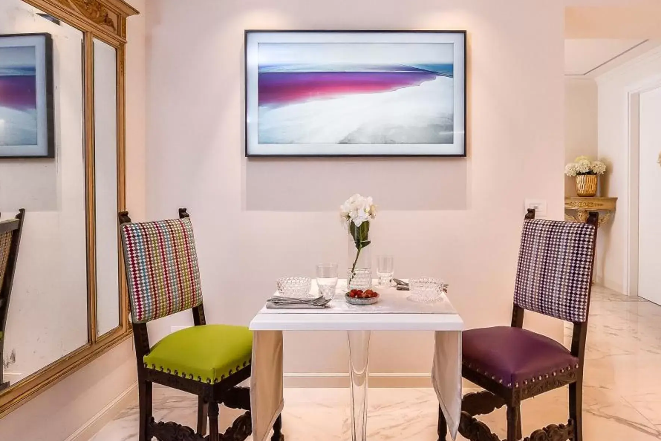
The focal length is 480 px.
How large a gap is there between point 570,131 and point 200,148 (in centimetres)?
482

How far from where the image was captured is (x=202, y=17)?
296 centimetres

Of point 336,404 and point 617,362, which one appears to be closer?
point 336,404

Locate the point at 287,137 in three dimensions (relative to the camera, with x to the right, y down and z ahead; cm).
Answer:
(-27, -52, 293)

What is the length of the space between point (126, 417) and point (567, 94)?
5.77 meters

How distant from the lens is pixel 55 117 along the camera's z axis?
215 centimetres

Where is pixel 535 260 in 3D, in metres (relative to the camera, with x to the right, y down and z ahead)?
(1.01, 0.20, 2.37)

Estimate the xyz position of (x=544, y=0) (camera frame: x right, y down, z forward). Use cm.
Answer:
(134, -139, 293)

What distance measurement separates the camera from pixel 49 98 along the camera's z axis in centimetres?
210

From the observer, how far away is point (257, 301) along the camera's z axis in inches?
120

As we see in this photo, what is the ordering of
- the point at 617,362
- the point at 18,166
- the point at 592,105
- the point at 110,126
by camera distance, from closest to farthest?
the point at 18,166 → the point at 110,126 → the point at 617,362 → the point at 592,105

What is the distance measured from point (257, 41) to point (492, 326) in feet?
7.48

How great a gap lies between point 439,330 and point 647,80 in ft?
14.4

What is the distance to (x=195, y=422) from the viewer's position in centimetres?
266

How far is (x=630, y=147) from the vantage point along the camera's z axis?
505 cm

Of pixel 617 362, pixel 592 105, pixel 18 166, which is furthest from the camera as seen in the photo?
pixel 592 105

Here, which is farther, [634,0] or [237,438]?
[634,0]

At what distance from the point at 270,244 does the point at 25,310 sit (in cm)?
138

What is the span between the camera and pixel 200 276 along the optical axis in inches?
119

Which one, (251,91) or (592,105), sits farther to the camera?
(592,105)

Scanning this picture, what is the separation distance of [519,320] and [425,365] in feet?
2.75

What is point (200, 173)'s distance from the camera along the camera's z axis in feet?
9.88

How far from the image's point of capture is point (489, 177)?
2.99 m
